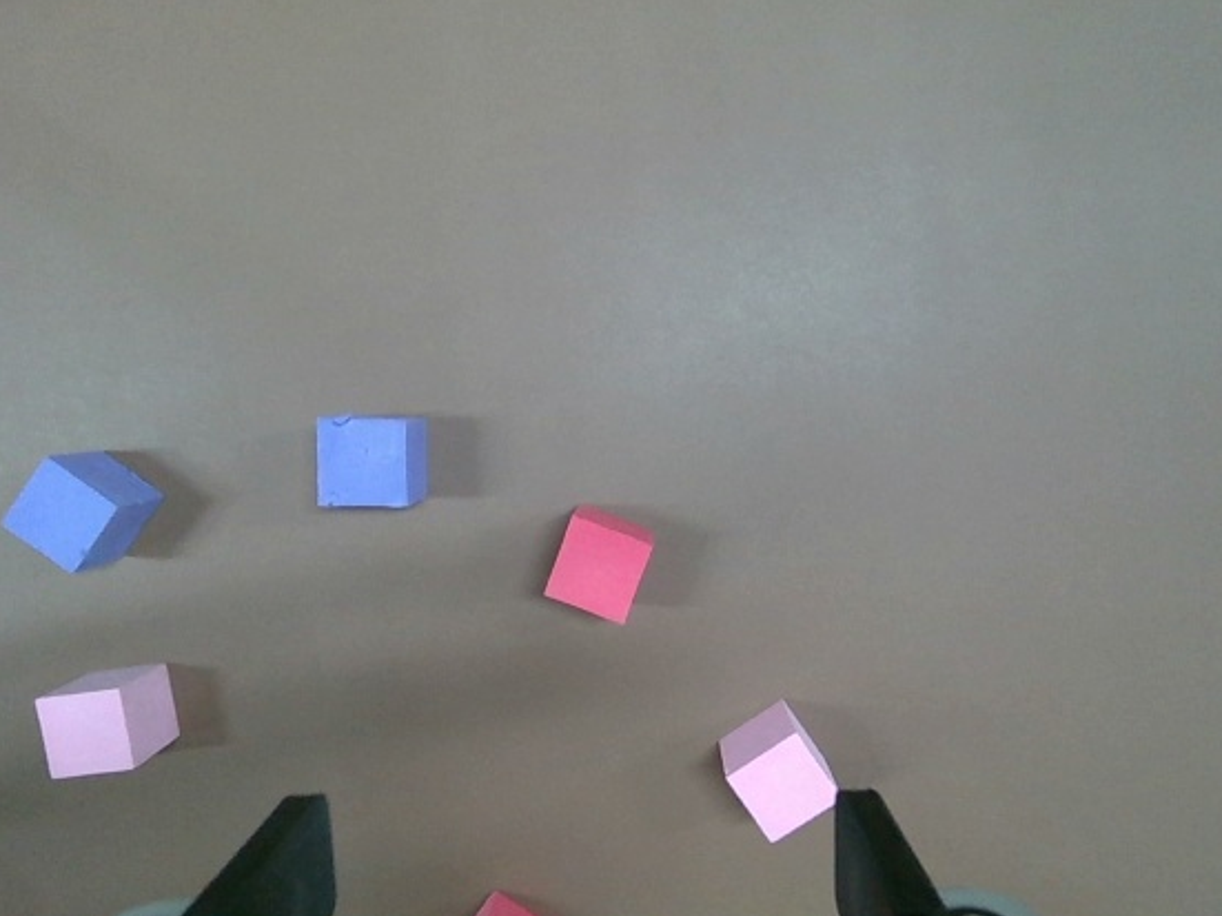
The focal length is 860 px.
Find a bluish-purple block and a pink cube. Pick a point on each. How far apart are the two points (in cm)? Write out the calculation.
Bluish-purple block: at (83, 509), depth ≈ 57.9 cm
Pink cube: at (777, 770), depth ≈ 58.9 cm
Offset in the image plane ≈ 50.6 cm
Depth offset = 58.9 − 57.9 = 1.0 cm
Total distance = √(offset in the image plane² + depth offset²) = √(50.6² + 1.0²) = 50.6 cm
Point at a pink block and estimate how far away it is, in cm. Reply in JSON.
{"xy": [107, 721], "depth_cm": 59.3}
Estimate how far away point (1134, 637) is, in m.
0.645
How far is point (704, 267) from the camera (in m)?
0.616
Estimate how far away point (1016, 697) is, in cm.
65.2
